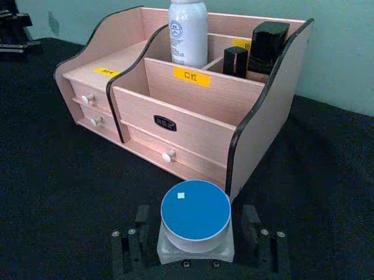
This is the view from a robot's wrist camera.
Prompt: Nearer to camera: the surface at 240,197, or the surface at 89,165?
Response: The surface at 240,197

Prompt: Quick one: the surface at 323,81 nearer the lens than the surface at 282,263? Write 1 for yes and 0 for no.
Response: 0

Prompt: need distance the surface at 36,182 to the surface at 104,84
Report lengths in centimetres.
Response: About 14.8 cm

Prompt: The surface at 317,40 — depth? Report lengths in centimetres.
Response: About 34.1 cm

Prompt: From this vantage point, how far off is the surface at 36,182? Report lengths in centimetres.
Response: About 28.0 cm

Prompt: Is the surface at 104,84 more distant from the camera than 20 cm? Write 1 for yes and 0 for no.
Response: 1

